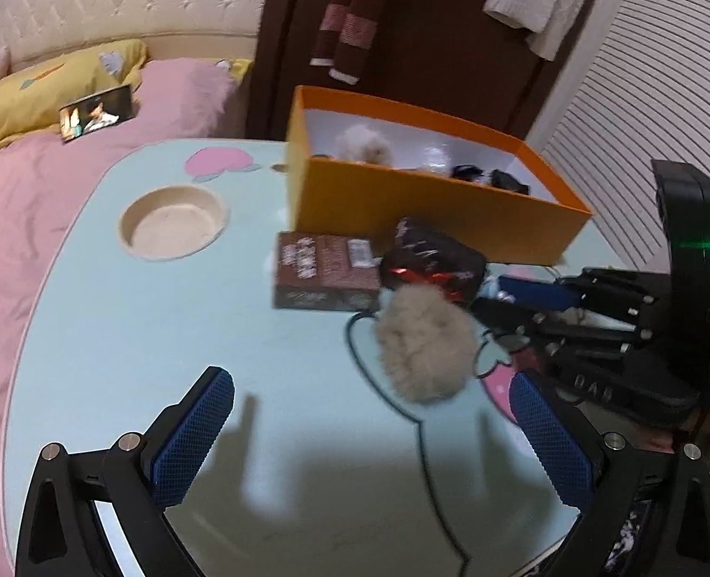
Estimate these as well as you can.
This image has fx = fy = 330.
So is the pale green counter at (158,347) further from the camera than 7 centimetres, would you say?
Yes
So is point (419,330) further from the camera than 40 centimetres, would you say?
No
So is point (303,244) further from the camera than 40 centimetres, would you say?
No
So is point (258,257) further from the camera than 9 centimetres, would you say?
Yes
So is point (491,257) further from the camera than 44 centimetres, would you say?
No
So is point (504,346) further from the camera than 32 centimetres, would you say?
No
